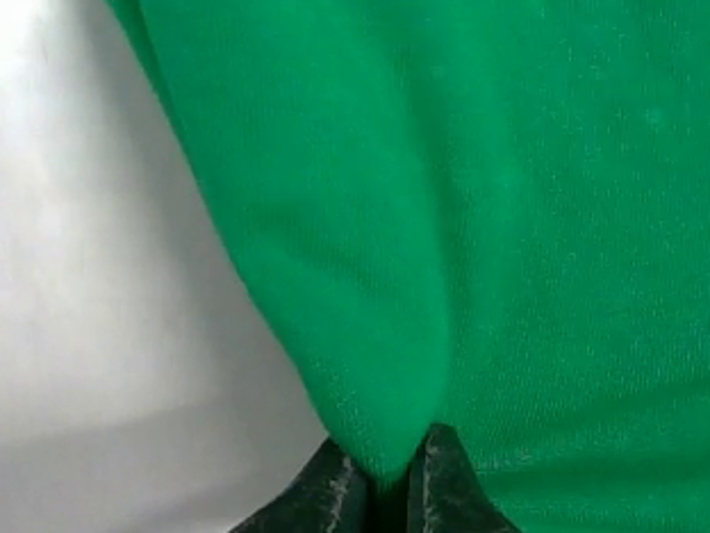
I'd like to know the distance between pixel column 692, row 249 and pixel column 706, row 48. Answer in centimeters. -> 3.5cm
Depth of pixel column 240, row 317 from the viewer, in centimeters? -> 16.1cm
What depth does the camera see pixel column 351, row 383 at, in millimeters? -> 130mm
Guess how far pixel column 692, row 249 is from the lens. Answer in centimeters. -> 15.8cm
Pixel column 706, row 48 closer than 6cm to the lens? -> no
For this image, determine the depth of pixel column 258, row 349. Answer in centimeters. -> 16.4cm
